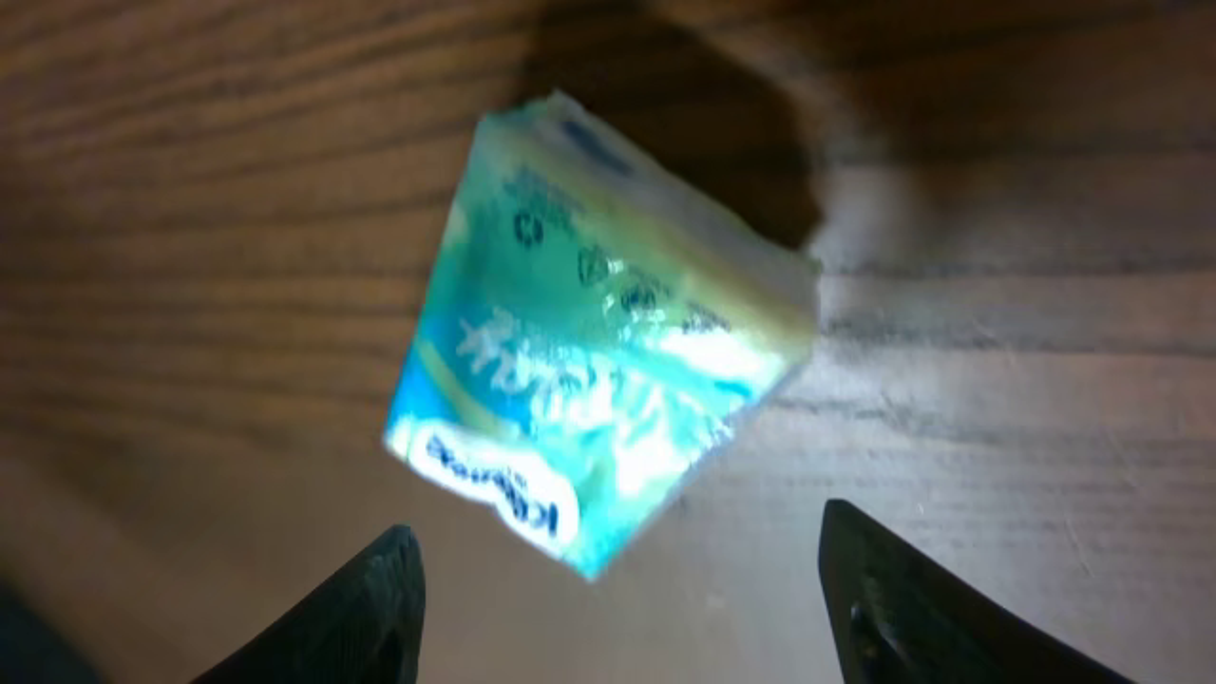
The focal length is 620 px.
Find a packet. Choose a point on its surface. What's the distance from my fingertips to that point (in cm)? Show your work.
Where the fingertips would meet: pixel (601, 565), depth: about 9.5 cm
Packet: pixel (618, 316), depth: about 8.0 cm
Ahead = object depth - fingertip depth = 8.0 - 9.5 = -1.5 cm
Right of the fingertips: about 0.2 cm
Down from the fingertips: about -3.8 cm
Straight-line distance = sqrt(ahead^2 + right^2 + down^2) = sqrt((-1.5)^2 + 0.2^2 + (-3.8)^2) = 4.1 cm
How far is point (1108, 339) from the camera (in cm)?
9.4
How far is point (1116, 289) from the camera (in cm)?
9.0
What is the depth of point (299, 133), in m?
0.118
